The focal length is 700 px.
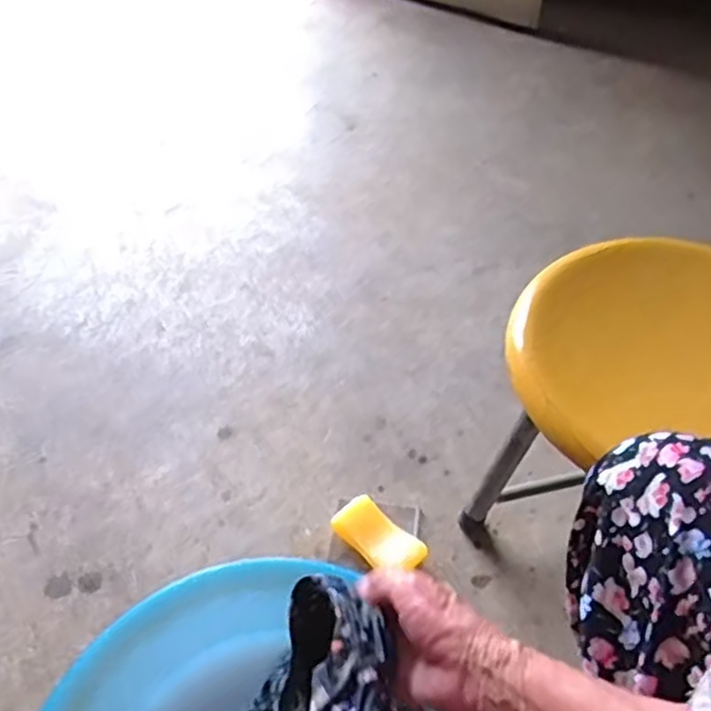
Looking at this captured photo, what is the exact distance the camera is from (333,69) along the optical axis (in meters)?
1.62

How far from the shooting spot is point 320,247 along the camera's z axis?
1.18 meters

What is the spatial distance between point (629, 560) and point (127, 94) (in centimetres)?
148.3

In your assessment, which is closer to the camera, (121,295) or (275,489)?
(275,489)

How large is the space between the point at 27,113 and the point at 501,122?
3.252ft

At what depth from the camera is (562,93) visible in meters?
1.57

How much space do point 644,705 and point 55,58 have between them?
69.93 inches

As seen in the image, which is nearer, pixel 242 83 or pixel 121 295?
pixel 121 295

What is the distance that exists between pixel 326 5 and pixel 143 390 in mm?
1331

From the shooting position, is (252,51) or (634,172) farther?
(252,51)

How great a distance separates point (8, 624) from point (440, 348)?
0.65m

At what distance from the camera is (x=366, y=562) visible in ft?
2.65

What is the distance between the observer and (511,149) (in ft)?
4.61

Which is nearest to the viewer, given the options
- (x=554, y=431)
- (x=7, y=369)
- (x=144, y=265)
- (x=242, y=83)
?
(x=554, y=431)

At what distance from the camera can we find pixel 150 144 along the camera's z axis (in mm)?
1377

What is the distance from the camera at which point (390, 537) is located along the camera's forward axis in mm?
813

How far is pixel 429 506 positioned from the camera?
2.847 feet

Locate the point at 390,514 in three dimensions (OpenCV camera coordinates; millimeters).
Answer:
(42, 193, 857)

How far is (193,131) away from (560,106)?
2.633 ft

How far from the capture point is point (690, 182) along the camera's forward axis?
4.377ft

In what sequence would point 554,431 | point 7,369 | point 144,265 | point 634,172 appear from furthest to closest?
point 634,172, point 144,265, point 7,369, point 554,431

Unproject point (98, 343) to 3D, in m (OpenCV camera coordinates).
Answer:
(-0.381, -0.018, 1.042)

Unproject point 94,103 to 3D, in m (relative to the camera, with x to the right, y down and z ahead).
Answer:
(-0.563, -0.544, 1.521)
